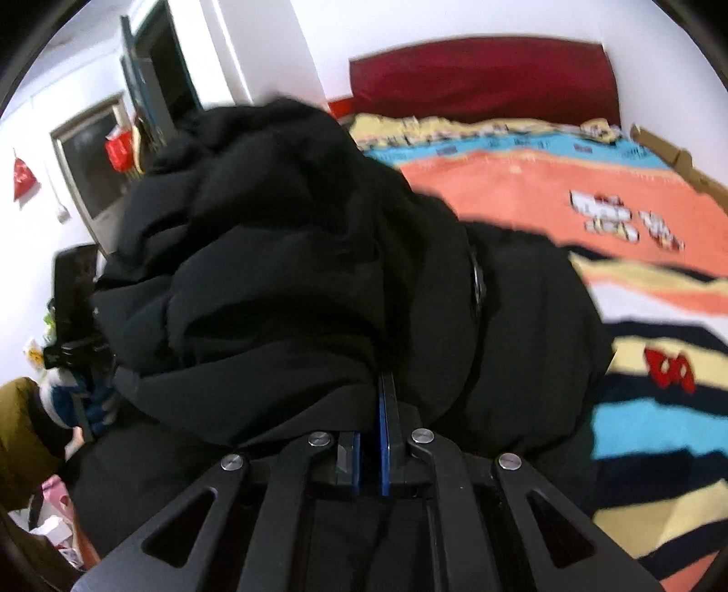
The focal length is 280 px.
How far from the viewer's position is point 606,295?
0.241m

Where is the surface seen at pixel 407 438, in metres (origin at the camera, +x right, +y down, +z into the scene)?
(0.011, 0.037, 0.074)

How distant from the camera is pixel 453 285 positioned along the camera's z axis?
134 millimetres

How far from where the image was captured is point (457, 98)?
1071 millimetres

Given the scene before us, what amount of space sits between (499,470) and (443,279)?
95mm

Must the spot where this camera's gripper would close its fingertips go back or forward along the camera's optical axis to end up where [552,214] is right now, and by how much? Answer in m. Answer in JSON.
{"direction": "forward", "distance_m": 0.281}

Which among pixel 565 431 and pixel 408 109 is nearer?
pixel 565 431

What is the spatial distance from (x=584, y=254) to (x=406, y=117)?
1367mm

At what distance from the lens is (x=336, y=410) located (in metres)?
0.087

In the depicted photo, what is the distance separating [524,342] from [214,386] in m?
0.144

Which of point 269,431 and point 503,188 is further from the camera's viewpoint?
point 503,188

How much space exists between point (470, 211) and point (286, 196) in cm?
45.7

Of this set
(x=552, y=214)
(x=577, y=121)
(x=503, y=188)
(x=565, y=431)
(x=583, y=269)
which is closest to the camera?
(x=565, y=431)

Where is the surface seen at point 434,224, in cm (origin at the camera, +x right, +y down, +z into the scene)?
(3.5, -4.7, 14.7)

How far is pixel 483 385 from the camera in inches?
5.11

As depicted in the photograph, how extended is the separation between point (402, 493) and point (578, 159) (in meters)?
0.989

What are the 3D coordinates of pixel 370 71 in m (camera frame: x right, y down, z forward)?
(-0.002, -1.329, 1.146)

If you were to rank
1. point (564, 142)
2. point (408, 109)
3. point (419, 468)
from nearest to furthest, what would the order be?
point (419, 468) → point (564, 142) → point (408, 109)

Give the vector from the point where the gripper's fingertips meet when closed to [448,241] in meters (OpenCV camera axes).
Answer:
(0.041, -0.073, 0.015)

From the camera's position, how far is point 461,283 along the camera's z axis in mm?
135

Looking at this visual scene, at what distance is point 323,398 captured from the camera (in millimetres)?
89

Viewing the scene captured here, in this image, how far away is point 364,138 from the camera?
126.4cm

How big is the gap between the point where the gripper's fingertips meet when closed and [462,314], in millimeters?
55

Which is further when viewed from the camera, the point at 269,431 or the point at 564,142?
the point at 564,142

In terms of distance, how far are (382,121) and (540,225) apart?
4.164 ft

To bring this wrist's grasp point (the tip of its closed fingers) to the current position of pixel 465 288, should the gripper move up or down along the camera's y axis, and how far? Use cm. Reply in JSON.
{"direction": "up", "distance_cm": 4.7}

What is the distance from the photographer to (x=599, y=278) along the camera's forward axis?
10.13 inches
